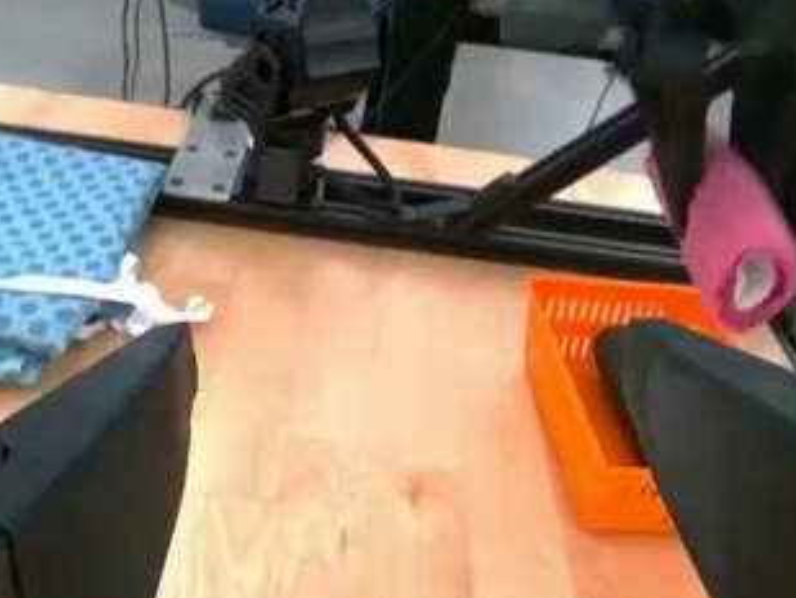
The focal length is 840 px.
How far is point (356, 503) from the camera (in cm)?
41.8
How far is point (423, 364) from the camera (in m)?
0.514
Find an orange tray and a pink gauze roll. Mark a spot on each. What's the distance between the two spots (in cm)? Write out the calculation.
Orange tray: pixel (578, 308), depth ≈ 51.2 cm
Pink gauze roll: pixel (738, 246), depth ≈ 31.7 cm
Difference in the image plane ≈ 4.8 cm
Depth difference = 51.2 − 31.7 = 19.5 cm
Distance = √(difference in the image plane² + depth difference²) = √(4.8² + 19.5²) = 20.1 cm
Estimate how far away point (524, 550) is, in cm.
40.6
